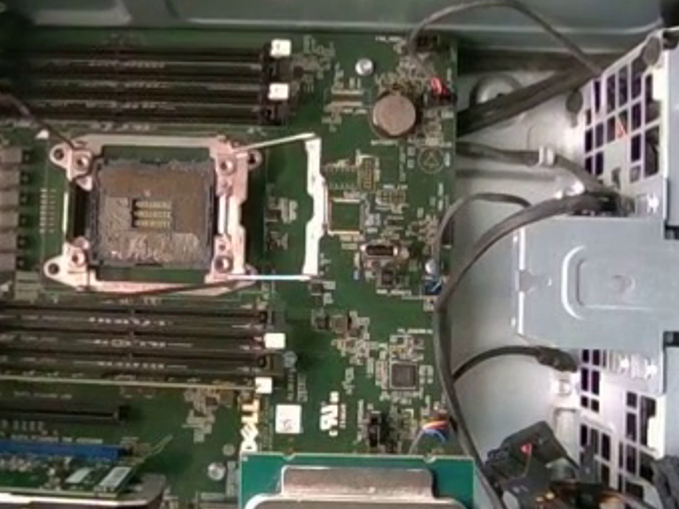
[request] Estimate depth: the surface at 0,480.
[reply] 0.306 m.
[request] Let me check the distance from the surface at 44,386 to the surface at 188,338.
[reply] 0.074 m.
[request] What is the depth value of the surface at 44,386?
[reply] 0.368 m.
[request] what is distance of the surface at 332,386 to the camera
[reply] 0.376 m.
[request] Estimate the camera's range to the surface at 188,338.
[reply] 0.369 m.
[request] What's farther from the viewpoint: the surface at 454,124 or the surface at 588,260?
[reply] The surface at 454,124.
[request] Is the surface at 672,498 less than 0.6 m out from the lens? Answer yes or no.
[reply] Yes.
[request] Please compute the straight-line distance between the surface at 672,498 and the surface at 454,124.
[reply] 0.187 m.
